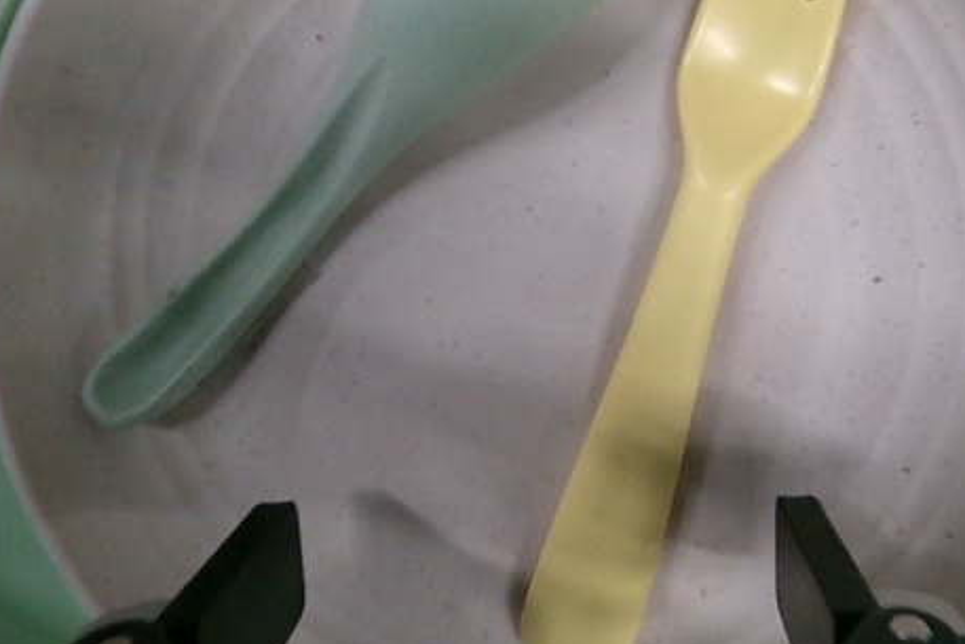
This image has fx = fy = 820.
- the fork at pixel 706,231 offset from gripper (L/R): 31 mm to the right
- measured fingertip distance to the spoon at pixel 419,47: 95 mm
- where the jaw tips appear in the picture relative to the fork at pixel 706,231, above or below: below
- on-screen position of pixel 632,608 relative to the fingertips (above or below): below
